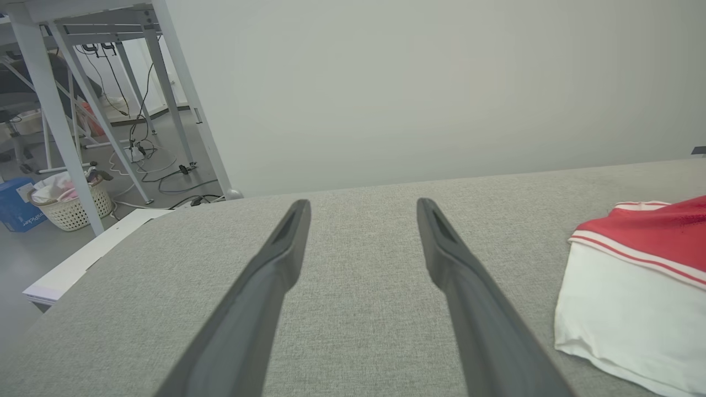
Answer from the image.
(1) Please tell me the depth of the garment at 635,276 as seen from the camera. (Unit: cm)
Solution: 22.0 centimeters
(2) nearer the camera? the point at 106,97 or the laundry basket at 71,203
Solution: The laundry basket at 71,203
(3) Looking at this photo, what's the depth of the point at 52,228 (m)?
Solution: 1.087 meters
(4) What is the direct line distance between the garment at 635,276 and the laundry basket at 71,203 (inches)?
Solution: 60.2 inches
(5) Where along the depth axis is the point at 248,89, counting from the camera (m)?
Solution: 0.559 meters
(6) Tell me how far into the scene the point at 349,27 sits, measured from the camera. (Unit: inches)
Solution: 19.4 inches
